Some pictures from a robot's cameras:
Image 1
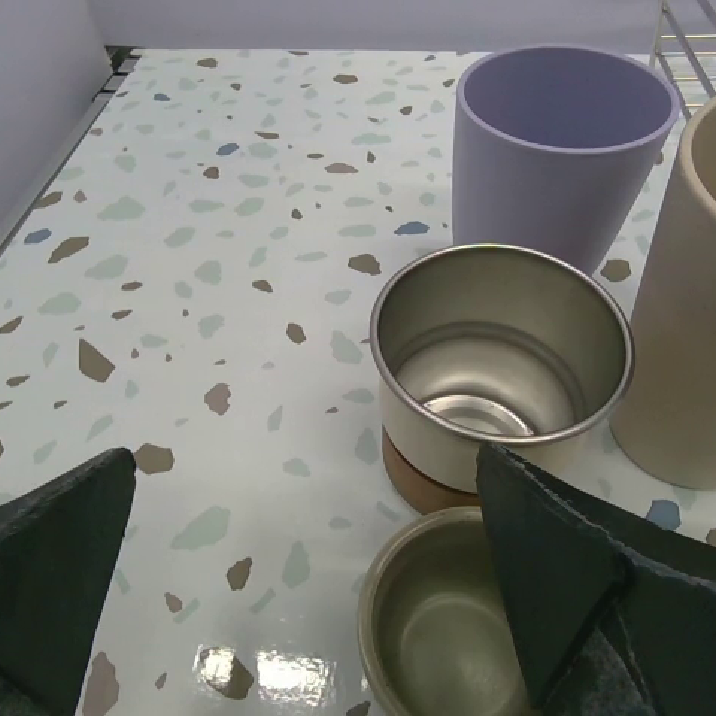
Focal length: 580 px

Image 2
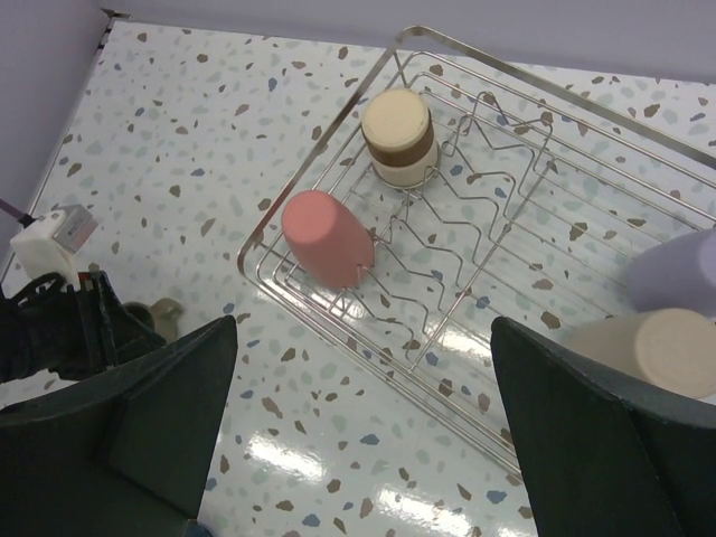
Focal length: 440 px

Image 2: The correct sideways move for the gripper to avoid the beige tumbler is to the left.
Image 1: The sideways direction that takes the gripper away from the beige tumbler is left.
